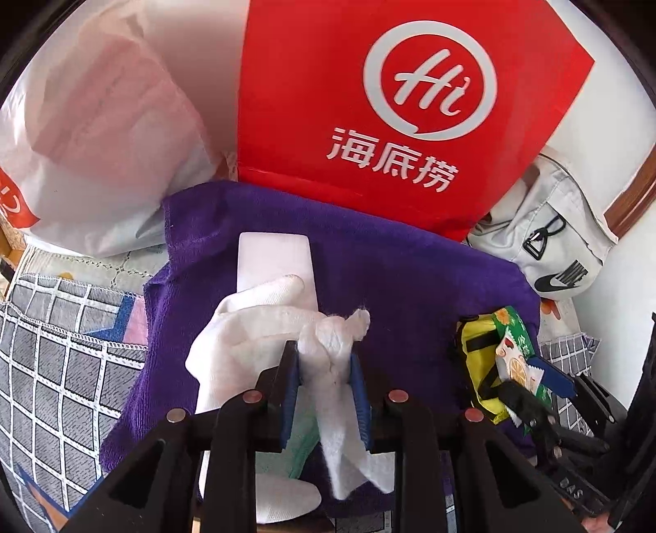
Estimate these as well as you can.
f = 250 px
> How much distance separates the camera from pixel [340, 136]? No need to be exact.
approximately 6 inches
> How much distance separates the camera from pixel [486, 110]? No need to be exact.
approximately 4 inches
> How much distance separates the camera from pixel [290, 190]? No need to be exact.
approximately 7 inches
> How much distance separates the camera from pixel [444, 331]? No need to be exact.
approximately 8 inches
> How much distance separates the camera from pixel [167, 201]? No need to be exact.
approximately 6 inches
